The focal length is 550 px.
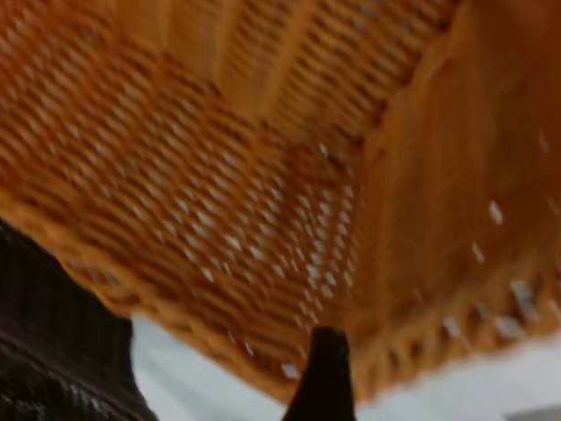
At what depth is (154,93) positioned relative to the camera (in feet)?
0.80

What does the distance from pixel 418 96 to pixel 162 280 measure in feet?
0.38

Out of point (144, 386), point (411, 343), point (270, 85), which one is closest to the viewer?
point (411, 343)

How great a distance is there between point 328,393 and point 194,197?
5.66 inches

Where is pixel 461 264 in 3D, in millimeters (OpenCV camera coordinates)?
(50, 15, 153)

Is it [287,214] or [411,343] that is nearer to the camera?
[411,343]

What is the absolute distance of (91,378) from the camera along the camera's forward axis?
33.9 cm

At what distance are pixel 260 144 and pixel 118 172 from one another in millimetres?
62

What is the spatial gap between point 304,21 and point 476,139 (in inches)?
3.09

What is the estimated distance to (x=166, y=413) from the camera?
27.00 inches

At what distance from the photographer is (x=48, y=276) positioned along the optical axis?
34.0 cm

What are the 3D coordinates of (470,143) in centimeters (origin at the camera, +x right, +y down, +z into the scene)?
(5.6, -2.0, 16.5)

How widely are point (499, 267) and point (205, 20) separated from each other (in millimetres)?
148

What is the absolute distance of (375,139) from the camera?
22.4 centimetres

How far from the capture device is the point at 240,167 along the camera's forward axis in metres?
0.24

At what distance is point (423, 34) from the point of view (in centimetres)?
18.7

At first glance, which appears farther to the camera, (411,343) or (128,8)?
(128,8)

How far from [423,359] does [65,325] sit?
0.25m

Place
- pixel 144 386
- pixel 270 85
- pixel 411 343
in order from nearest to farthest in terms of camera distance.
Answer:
pixel 411 343 → pixel 270 85 → pixel 144 386

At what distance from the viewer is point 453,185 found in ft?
0.55

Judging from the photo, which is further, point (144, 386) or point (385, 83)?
point (144, 386)

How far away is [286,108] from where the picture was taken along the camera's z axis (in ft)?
0.77

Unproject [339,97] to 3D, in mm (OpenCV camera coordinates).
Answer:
(23, -45, 220)
